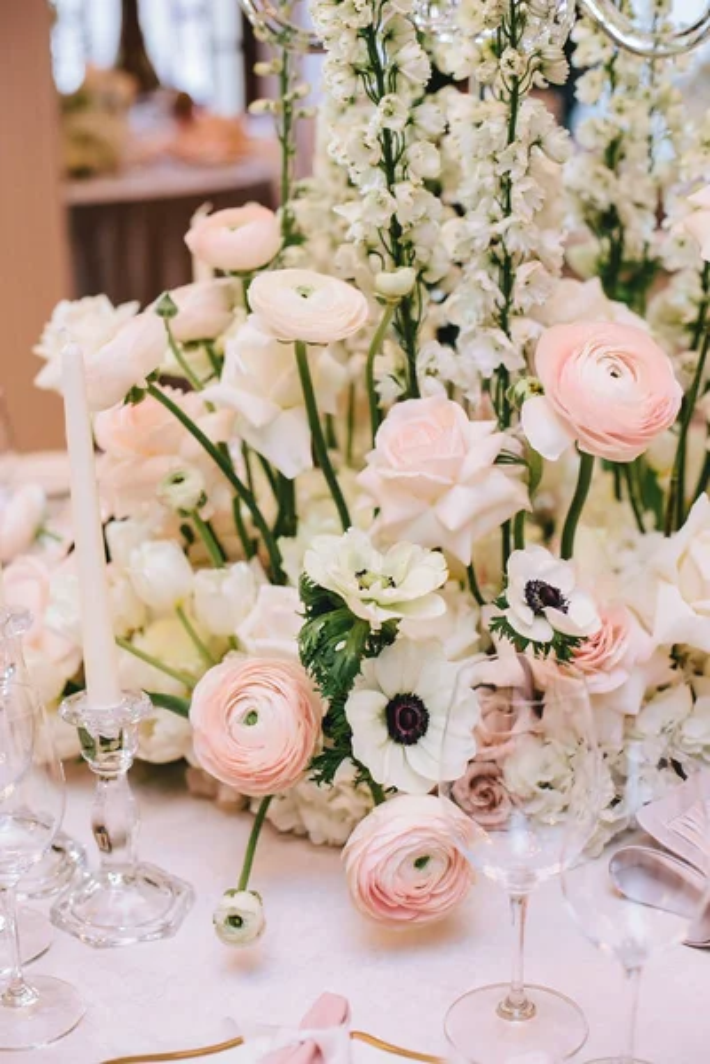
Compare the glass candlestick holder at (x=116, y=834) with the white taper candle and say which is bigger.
The white taper candle
